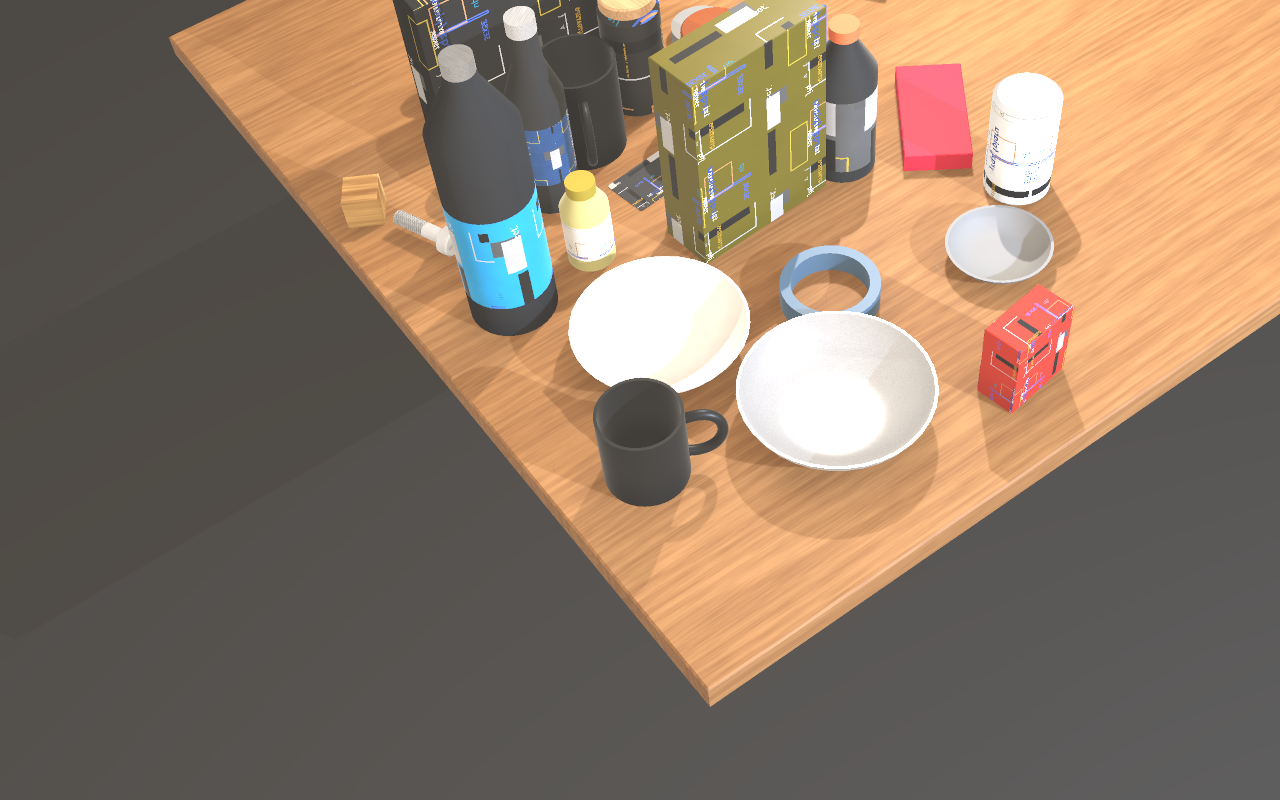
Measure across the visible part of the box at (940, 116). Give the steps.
Real size ≈ 7.1 cm
Endpoints: (899, 120), (967, 114)
Size in pixels = √((967 − 899)² + (120 − 114)²) = 68 px
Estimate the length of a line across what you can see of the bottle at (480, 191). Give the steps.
Real size ≈ 8.6 cm
Endpoints: (440, 201), (533, 178)
Size in pixels = √((533 − 440)² + (201 − 178)²) = 96 px
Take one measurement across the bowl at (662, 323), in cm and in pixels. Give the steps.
Real size ≈ 17.0 cm
Endpoints: (571, 315), (748, 331)
Size in pixels = √((748 − 571)² + (331 − 315)²) = 178 px
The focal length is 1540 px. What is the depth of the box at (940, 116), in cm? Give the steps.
Depth = focal length × real size / size in pixels = 1540 × 7.1 / 68 = 160.8 cm
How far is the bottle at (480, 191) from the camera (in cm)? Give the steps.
Depth = focal length × real size / size in pixels = 1540 × 8.6 / 96 = 138.0 cm
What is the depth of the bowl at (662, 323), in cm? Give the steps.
Depth = focal length × real size / size in pixels = 1540 × 17.0 / 178 = 147.1 cm
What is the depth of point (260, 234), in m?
2.544
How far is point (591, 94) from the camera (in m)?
1.561
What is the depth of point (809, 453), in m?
1.376
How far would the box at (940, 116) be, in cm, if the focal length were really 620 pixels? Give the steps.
Depth = focal length × real size / size in pixels = 620 × 7.1 / 68 = 64.7 cm
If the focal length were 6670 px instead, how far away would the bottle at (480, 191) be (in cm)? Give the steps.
Depth = focal length × real size / size in pixels = 6670 × 8.6 / 96 = 597.5 cm
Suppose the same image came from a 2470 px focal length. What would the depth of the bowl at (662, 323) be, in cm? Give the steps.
Depth = focal length × real size / size in pixels = 2470 × 17.0 / 178 = 235.9 cm
